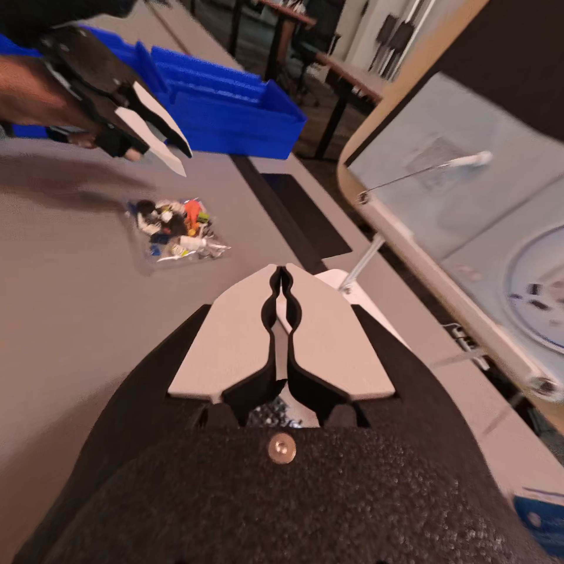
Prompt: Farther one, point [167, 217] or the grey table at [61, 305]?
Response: Point [167, 217]

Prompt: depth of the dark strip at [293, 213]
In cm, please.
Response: Approx. 47.9 centimetres

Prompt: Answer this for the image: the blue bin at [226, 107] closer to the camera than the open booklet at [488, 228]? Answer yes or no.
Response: No

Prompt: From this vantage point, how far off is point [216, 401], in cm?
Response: Approx. 6.3 centimetres

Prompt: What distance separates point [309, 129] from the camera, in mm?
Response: Approx. 2928 millimetres

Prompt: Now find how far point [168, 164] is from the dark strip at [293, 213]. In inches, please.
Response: Approx. 9.7 inches

